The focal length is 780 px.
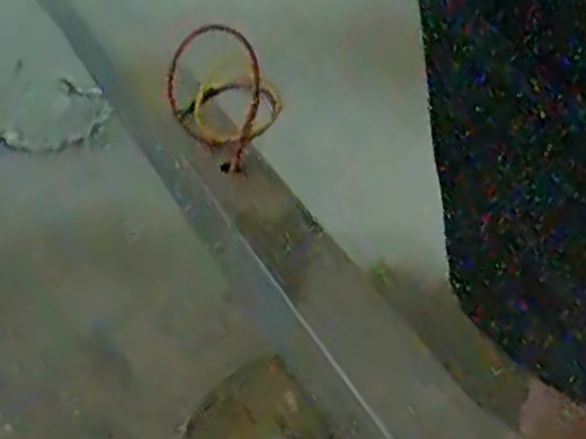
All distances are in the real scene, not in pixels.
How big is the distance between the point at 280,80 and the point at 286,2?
0.05 metres

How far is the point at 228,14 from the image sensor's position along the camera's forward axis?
0.44 meters

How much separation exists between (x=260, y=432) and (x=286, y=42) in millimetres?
233

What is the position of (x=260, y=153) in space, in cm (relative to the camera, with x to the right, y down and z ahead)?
(-2.0, -4.2, 49.5)

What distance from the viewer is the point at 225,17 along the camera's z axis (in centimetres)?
44.0

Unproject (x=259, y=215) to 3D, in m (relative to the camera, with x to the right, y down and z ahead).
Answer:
(-0.022, -0.003, 0.508)

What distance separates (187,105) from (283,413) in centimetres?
19.6

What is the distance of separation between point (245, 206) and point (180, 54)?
10.3cm

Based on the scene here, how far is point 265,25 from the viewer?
18.15 inches

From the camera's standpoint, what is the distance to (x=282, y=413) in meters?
0.41

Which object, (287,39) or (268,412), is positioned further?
(287,39)

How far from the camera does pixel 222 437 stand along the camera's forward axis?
0.39 m

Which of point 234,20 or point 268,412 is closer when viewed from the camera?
point 268,412

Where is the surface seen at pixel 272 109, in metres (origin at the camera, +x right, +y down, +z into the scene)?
(-0.013, -0.069, 0.492)

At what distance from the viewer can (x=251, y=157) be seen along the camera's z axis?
0.49m

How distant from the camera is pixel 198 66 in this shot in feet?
1.54

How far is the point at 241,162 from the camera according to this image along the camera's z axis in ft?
1.59

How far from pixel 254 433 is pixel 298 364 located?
0.04 m

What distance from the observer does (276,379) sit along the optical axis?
41.0cm

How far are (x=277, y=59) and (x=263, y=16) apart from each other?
3.1cm
